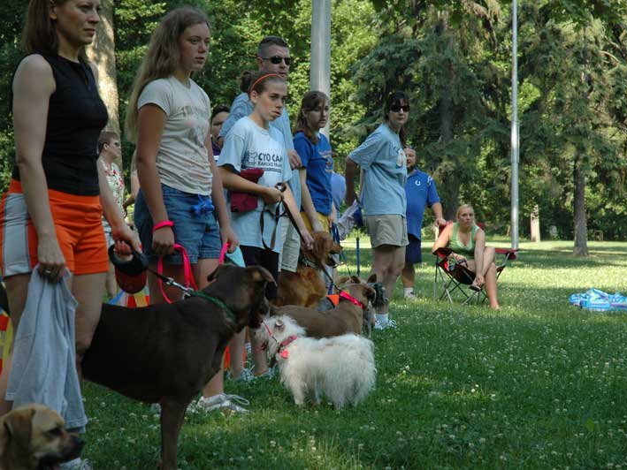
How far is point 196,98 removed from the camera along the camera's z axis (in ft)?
32.7

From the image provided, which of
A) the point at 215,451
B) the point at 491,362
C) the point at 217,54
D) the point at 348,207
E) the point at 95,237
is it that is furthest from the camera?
the point at 217,54

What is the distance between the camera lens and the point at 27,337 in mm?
7096

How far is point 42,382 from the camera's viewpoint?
7.09 m

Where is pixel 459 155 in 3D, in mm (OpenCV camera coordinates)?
(5702, -3093, 67695)

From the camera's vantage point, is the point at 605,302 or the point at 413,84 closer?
the point at 605,302

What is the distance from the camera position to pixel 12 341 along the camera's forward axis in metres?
7.65

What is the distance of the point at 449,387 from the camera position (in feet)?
44.4

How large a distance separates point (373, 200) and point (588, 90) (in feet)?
165

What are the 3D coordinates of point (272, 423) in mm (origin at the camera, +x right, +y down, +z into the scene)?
(-251, 1167, 10703)

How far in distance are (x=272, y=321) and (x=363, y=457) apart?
3487 millimetres

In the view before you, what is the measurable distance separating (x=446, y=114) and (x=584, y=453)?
6177 cm

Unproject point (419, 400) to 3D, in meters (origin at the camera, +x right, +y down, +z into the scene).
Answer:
(0.76, 1.19, 12.45)

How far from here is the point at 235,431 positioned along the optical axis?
1008 cm

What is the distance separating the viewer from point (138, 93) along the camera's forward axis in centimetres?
973

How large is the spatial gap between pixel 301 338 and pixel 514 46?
56.1 m

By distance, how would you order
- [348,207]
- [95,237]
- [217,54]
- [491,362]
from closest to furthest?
[95,237], [491,362], [348,207], [217,54]

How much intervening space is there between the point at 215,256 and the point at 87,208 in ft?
9.52

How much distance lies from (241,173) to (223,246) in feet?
6.20

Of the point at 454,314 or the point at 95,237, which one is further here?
the point at 454,314

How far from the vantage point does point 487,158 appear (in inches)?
3025

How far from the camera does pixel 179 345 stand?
26.8ft

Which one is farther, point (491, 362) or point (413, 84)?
point (413, 84)
